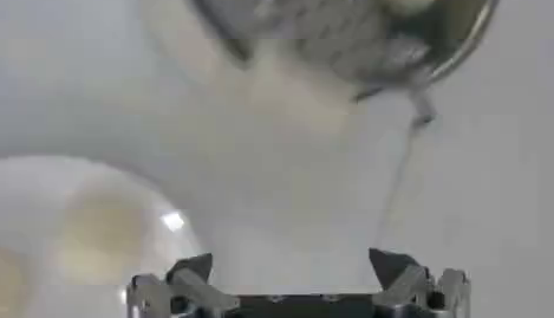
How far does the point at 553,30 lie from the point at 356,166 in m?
0.540

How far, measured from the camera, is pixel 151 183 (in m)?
0.409

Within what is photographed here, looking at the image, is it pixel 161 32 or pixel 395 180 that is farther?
pixel 395 180

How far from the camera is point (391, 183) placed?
56.7cm

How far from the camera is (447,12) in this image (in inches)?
14.31

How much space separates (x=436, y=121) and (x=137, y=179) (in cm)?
46.0

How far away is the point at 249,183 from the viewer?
463mm

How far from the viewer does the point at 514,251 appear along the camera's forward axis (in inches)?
27.67

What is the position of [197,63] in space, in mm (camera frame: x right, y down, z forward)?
(-88, -106, 430)

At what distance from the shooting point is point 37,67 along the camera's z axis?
1.180ft

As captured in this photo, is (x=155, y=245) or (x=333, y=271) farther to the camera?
(x=333, y=271)

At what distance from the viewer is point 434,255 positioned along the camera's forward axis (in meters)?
0.608

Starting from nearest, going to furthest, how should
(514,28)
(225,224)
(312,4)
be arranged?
(312,4)
(225,224)
(514,28)

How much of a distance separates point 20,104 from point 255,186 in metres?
0.254

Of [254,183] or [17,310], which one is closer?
[17,310]

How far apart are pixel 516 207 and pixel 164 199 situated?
2.108 feet

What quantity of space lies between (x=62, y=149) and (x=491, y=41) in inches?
26.81

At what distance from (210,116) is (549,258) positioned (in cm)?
72.9

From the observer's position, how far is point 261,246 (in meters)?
0.470

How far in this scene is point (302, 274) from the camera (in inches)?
19.60

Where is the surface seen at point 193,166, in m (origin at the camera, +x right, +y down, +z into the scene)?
(-0.094, 0.008, 0.431)

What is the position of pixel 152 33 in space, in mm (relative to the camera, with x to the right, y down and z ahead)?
(-132, -132, 409)

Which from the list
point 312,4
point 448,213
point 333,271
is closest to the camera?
point 312,4
